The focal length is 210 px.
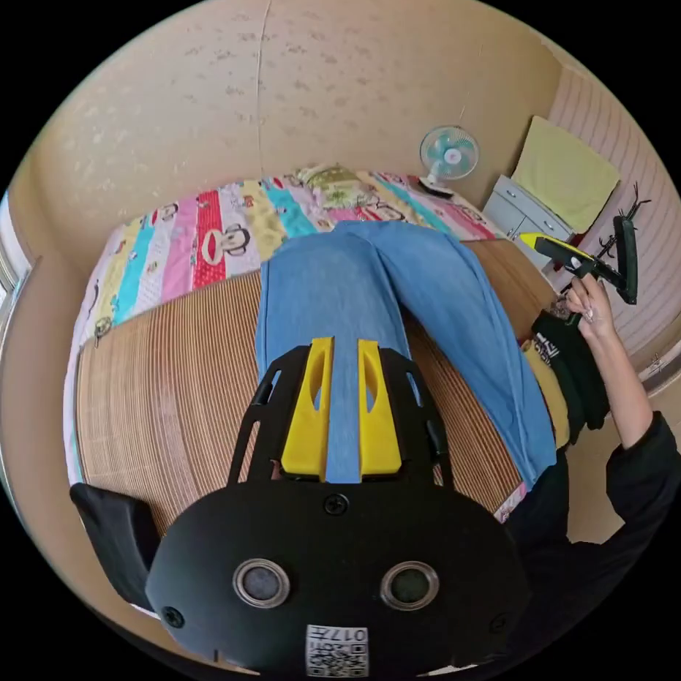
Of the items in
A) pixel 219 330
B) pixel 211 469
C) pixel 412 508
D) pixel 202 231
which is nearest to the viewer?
pixel 412 508

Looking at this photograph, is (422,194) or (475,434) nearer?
(475,434)

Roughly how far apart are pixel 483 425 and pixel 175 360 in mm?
781

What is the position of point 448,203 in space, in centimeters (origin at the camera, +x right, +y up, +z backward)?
(69.2, 89.2, -106.1)

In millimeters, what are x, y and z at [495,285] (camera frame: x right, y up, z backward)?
(628, 228, -684)

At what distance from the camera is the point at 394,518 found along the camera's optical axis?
42mm

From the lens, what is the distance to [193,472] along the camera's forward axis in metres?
0.306

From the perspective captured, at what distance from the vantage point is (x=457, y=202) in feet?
3.596

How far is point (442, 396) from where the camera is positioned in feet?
1.443

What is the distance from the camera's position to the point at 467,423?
41.0cm

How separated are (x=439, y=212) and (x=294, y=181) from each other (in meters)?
0.839

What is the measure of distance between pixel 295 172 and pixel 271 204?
42.8 cm

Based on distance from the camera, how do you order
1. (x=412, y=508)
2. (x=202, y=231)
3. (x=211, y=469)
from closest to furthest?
(x=412, y=508) → (x=211, y=469) → (x=202, y=231)

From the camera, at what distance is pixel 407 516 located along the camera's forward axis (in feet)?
0.136

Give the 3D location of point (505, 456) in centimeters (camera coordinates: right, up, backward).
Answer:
(41.2, -28.7, -36.6)

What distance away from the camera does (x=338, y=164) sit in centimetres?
104.2

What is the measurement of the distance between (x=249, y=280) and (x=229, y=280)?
0.214ft

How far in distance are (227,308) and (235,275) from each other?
0.126 meters

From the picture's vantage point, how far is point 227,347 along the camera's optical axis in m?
0.450

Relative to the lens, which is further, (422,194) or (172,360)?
(422,194)

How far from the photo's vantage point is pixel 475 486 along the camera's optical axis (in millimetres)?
333

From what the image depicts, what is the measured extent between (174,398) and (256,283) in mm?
369
